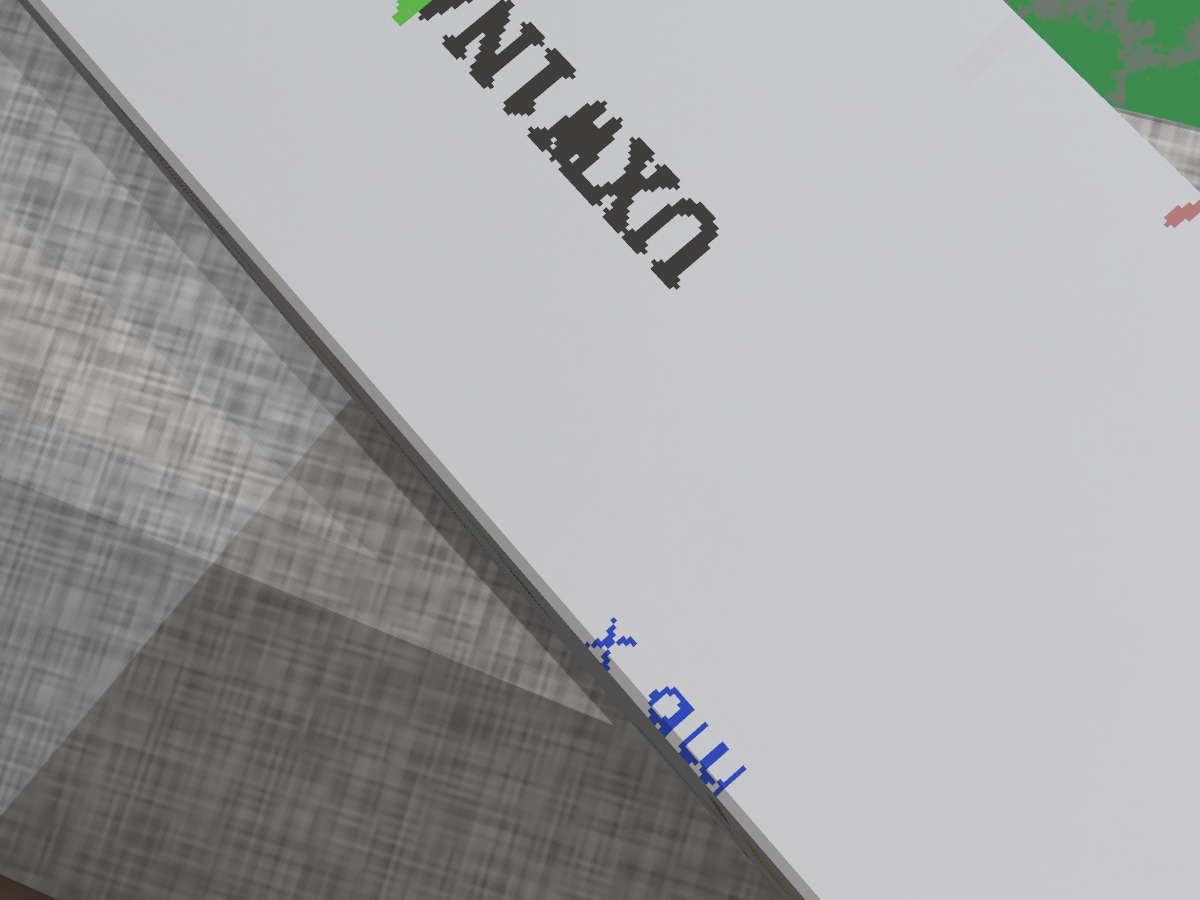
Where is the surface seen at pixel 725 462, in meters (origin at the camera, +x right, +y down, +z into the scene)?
(0.009, 0.001, 0.145)

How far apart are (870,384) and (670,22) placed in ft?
0.11

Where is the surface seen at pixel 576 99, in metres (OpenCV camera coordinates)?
(-0.002, -0.027, 0.153)

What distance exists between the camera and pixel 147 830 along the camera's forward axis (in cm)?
42.7

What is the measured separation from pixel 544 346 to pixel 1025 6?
40.95 inches

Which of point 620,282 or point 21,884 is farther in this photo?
point 21,884

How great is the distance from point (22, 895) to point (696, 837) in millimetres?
141

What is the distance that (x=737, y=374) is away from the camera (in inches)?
5.78

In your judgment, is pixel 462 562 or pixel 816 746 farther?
pixel 462 562

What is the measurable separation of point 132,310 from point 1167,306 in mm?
343

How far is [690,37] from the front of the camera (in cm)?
15.3

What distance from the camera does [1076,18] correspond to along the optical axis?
1.12m

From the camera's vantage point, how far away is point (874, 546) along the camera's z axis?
14.3 cm

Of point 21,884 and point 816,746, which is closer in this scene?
point 816,746

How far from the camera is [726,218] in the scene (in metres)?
0.15

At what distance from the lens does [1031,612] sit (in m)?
0.14

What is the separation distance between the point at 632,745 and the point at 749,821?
285 mm

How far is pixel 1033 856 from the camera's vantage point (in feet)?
0.45

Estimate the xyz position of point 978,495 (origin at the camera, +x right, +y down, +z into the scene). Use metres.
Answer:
(0.027, 0.003, 0.143)

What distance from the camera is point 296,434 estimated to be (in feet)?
1.46
